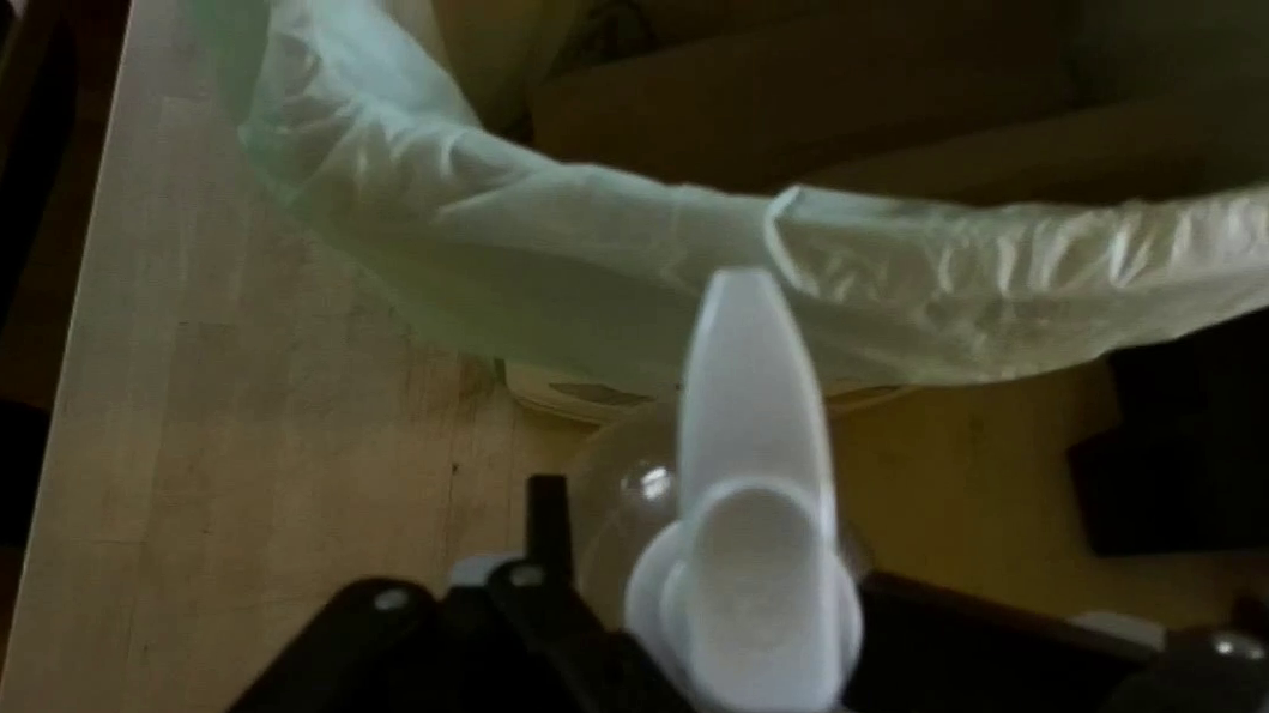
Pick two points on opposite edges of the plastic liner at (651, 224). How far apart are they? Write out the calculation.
Real size ≈ 18.4 cm
Endpoints: (247, 146), (1197, 330)
Size in the image = sqrt((1197 - 247)^2 + (330 - 146)^2) = 968 px
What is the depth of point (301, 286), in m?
0.37
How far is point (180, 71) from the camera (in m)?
0.39
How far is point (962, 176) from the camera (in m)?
0.22
